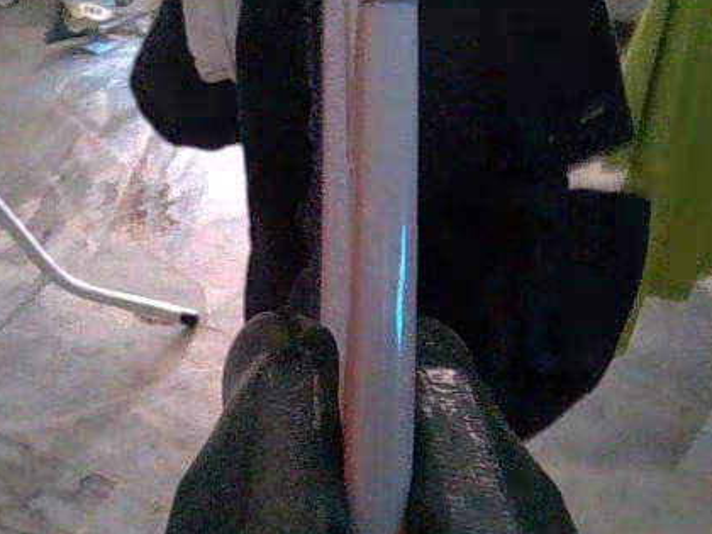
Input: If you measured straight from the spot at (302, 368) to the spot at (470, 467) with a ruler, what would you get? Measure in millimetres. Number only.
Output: 20
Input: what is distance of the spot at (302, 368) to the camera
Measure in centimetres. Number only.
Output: 7.3
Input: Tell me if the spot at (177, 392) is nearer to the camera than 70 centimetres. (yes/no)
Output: no
